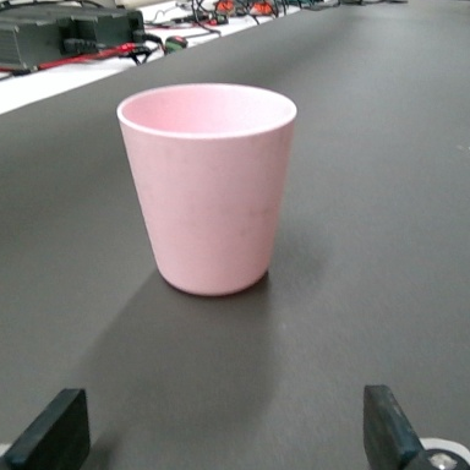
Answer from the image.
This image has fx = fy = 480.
<question>How far must the jaws travel forward to reach the level of the pink cup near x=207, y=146?
A. 4.2 cm B. 2.0 cm</question>
<answer>B.</answer>
<question>The pink cup is the target. How far do I shift sideways and vertically to align?
A. left by 0.9 cm / up by 9.6 cm B. left by 0.9 cm / down by 9.6 cm</question>
<answer>A.</answer>
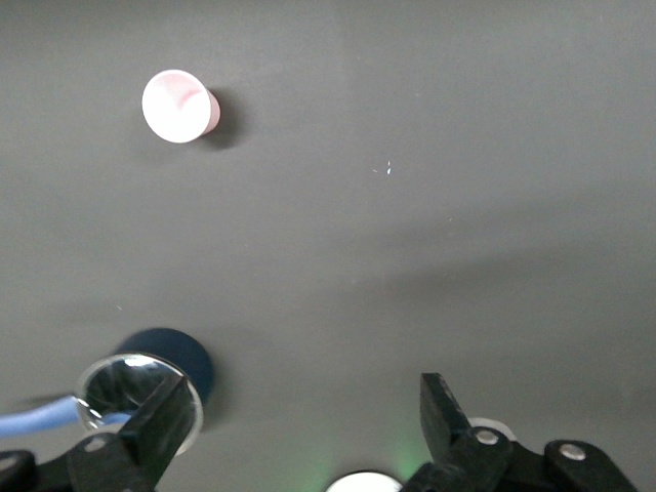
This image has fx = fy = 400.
<question>How far must the jaws travel forward to reach the level of the cup near x=180, y=110?
A. 12.7 cm B. 57.8 cm C. 21.0 cm D. 34.9 cm</question>
<answer>D.</answer>
<question>The cup near x=180, y=110 is the target. How far do I shift sideways and vertically to align?
A. right by 17.9 cm / down by 20.8 cm B. left by 17.9 cm / down by 20.8 cm C. right by 17.9 cm / up by 20.8 cm D. left by 17.9 cm / up by 20.8 cm</question>
<answer>D.</answer>
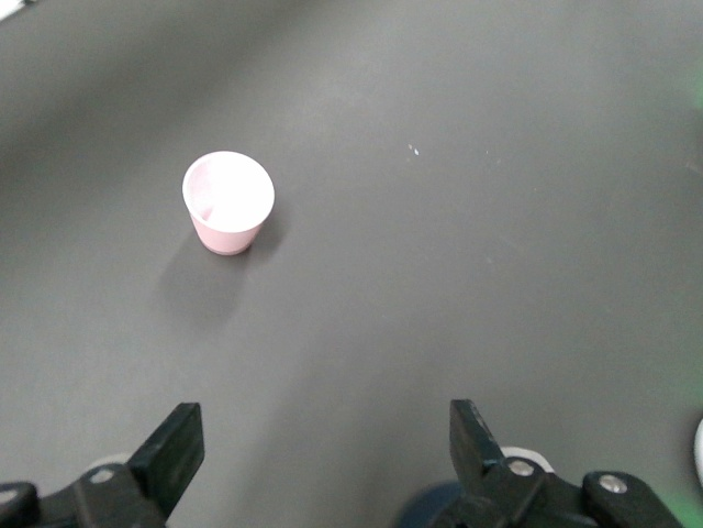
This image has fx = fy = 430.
<question>How far must the jaws travel forward to reach the level of the pink cup?
A. 25.3 cm B. 12.3 cm C. 5.9 cm D. 2.9 cm</question>
<answer>A.</answer>
<question>The pink cup is the target. How far do I shift sideways and vertically to align?
A. left by 11.2 cm / up by 11.6 cm B. right by 11.2 cm / down by 11.6 cm C. right by 11.2 cm / up by 11.6 cm D. left by 11.2 cm / down by 11.6 cm</question>
<answer>A.</answer>
